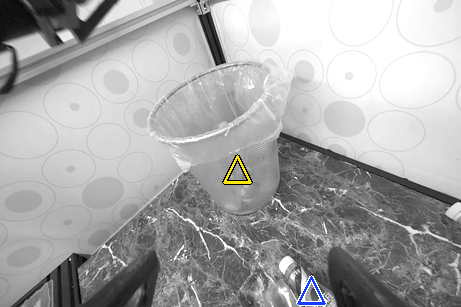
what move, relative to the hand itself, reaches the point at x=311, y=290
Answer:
12 cm right / 24 cm down / 11 cm forward.
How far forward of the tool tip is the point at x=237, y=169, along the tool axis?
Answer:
24 cm.
